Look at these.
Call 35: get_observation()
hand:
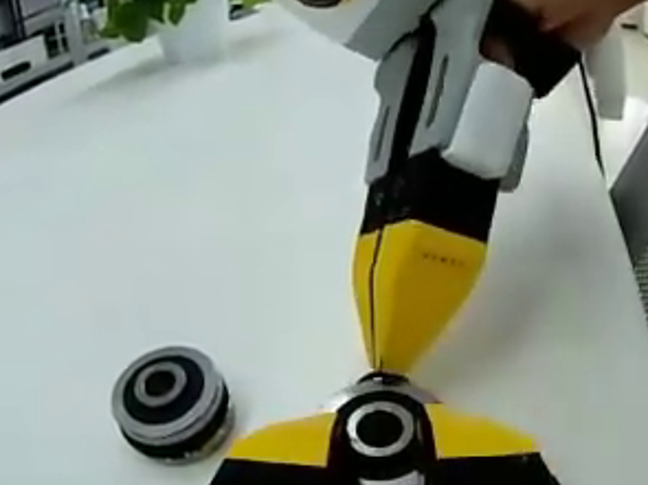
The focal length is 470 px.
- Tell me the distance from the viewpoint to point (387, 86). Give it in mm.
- 187 millimeters
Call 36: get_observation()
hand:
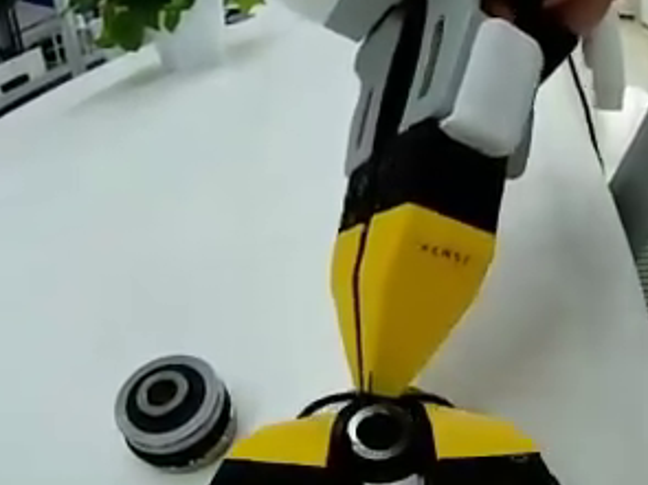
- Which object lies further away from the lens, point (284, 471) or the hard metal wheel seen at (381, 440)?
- The hard metal wheel seen at (381, 440)
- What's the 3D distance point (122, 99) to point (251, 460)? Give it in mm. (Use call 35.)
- 650 millimeters
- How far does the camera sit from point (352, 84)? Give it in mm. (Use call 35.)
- 485 millimeters
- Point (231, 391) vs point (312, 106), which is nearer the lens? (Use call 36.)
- Point (231, 391)
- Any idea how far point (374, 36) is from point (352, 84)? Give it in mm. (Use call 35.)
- 323 millimeters
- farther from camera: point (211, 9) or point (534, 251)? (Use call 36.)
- Point (211, 9)
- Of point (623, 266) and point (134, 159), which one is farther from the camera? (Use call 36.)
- Point (134, 159)
